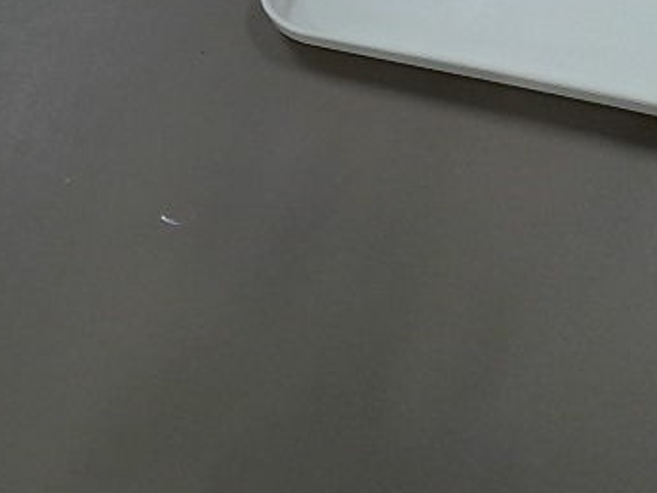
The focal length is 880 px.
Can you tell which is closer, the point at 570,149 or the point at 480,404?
the point at 480,404

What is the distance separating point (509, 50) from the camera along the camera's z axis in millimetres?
361

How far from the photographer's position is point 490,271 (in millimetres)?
319

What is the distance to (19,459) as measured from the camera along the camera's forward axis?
308 mm

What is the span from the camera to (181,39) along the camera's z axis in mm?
393

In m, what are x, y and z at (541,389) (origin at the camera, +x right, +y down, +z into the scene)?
(0.069, 0.046, 0.296)

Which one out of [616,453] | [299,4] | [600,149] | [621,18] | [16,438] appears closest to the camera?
[616,453]

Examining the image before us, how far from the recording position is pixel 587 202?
0.33m

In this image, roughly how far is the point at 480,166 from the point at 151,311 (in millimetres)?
136

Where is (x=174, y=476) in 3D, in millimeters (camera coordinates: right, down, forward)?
(-52, 78, 298)

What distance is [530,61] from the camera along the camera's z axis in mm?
357

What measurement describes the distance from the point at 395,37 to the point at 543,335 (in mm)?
143

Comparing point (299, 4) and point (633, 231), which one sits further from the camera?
point (299, 4)

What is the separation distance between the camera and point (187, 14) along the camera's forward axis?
0.40 m

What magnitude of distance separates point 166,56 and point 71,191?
3.05 inches

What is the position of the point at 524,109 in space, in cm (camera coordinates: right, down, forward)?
(7.6, -5.4, 34.9)

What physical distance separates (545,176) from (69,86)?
0.689ft

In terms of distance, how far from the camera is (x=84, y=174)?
0.36m

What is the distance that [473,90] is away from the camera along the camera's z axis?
1.171ft

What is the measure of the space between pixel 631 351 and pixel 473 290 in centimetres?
5.4

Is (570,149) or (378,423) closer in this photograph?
(378,423)

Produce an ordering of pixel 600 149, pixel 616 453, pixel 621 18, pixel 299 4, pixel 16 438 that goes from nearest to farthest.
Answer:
pixel 616 453
pixel 16 438
pixel 600 149
pixel 621 18
pixel 299 4

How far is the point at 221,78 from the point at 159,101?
0.096 ft
